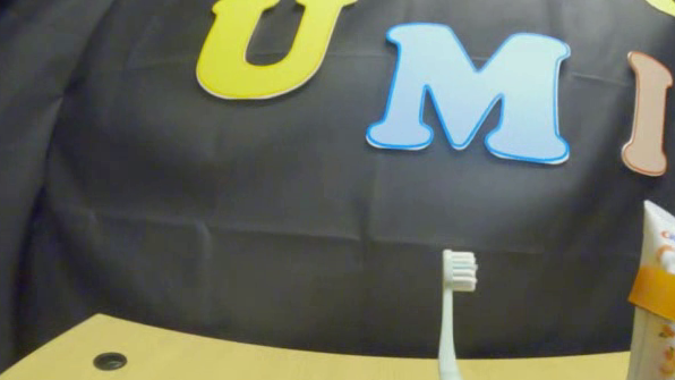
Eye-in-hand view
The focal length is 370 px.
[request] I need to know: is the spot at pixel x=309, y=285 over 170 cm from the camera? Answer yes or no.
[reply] No.
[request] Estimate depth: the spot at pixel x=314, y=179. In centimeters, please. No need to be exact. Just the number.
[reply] 73
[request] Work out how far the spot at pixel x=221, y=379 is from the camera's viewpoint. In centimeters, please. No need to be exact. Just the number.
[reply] 48
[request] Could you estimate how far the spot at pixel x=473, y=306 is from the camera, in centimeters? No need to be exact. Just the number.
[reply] 68
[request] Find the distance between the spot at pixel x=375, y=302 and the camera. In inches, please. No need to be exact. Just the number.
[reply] 28
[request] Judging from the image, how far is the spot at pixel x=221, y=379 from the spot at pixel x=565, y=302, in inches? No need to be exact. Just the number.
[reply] 29
